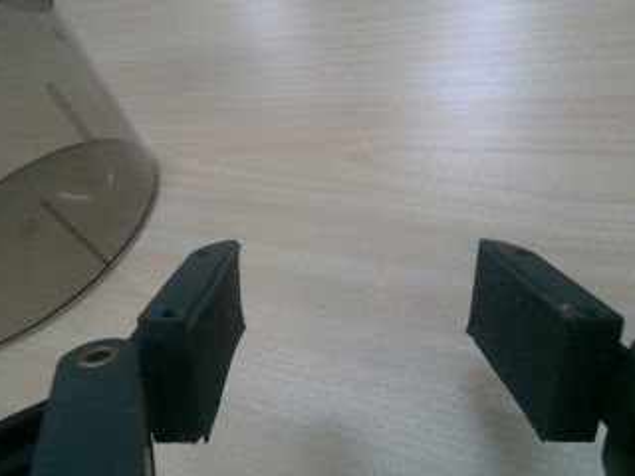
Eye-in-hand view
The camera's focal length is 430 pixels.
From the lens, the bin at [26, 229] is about 16.0 centimeters away.
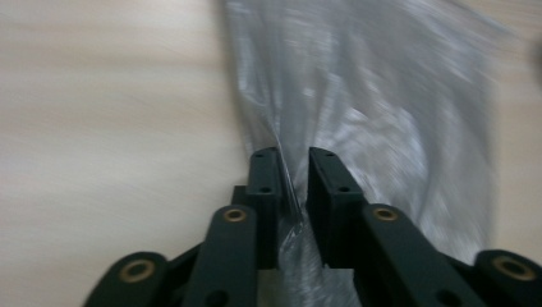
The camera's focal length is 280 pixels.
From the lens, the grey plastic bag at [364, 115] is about 13.8 centimeters away.
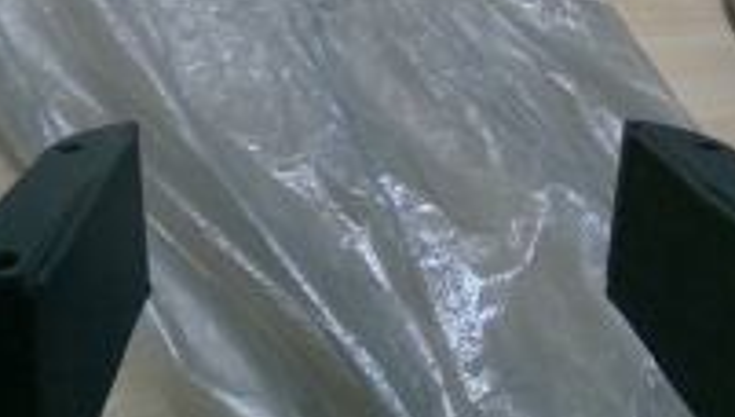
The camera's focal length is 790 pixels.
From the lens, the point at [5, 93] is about 15.1 centimeters away.
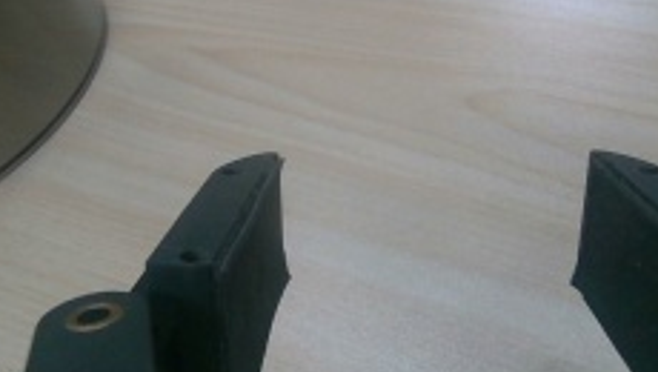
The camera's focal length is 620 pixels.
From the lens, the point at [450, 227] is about 16.0 centimeters away.
